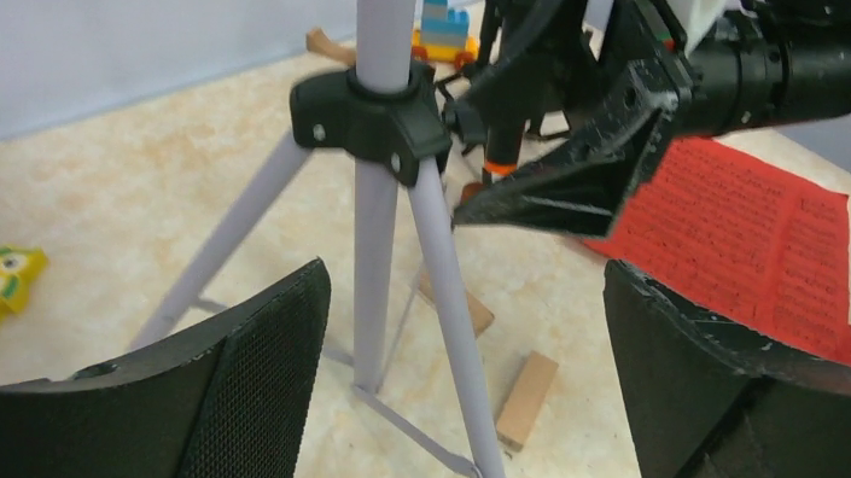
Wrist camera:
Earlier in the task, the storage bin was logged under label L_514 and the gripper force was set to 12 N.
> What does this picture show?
A grey-legged stand with a black collar rises between two dark gripper fingers, with black robotic parts, a red cloth, wooden blocks and colourful toys on a pale surface.
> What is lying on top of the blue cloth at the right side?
The cloth is red, not blue
> In the left-right direction, how far is the tripod legs near <388, 217> from the fingers? No need to be exact. Write numbers in words.
left by thirty-five millimetres
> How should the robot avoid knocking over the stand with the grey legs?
Move slowly and don't bump it
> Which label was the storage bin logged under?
The storage bin was logged under label L_514.
> What's the along-axis gap between the gripper tips and the tripod legs near <388, 217>? No need to be exact. Write numbers in words.
sixty-one millimetres
